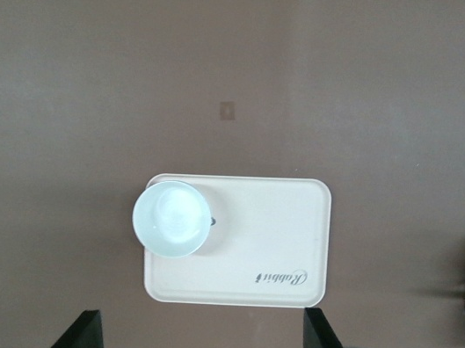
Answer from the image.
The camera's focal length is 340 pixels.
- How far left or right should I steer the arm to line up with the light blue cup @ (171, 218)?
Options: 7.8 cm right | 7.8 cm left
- 7.8 cm left
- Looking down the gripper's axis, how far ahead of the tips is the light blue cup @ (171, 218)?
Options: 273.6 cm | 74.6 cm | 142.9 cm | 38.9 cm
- 38.9 cm
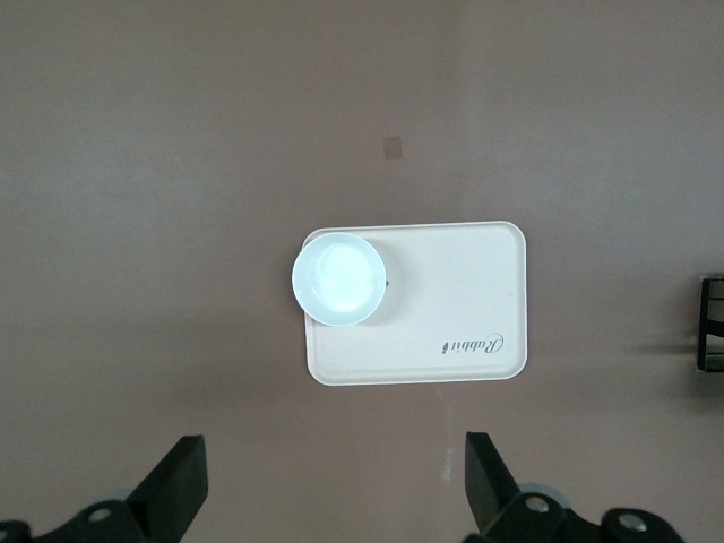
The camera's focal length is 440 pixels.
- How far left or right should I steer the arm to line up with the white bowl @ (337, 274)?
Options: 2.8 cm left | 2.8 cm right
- 2.8 cm left
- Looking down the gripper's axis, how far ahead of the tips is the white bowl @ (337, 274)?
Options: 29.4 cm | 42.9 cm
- 42.9 cm
